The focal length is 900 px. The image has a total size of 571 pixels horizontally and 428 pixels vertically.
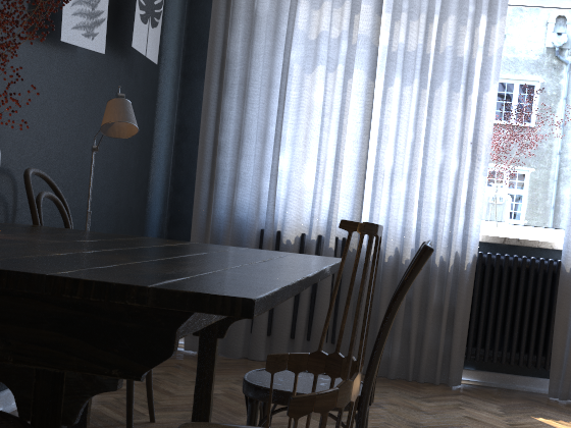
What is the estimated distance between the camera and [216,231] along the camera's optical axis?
5.14 meters

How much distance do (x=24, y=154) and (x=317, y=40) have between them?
7.08 ft

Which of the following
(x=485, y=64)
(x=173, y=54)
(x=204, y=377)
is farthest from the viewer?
(x=173, y=54)

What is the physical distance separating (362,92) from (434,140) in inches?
18.9

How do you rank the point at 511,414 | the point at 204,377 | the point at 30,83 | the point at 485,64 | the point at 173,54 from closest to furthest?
the point at 204,377 → the point at 30,83 → the point at 511,414 → the point at 485,64 → the point at 173,54

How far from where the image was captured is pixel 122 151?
14.6 ft

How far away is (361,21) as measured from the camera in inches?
198

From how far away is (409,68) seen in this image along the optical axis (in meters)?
4.92

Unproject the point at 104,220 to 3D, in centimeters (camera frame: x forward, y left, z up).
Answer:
(429, 86, -3)

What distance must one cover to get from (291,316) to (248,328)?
26 centimetres

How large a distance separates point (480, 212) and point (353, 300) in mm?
833

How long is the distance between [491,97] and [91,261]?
3586 millimetres

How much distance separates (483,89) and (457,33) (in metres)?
0.33

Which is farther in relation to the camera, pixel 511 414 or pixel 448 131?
pixel 448 131

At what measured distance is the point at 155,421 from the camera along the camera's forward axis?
3.42m

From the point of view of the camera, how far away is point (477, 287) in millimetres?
4906

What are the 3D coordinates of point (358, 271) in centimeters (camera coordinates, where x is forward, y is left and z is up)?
(498, -40, -32)

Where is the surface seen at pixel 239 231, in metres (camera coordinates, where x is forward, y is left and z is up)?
(5.12, 0.26, -0.10)

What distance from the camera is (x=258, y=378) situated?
2.42 metres

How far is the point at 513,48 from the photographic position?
526cm

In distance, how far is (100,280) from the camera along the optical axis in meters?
1.34

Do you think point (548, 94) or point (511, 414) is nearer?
point (511, 414)

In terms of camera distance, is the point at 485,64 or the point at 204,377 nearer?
the point at 204,377
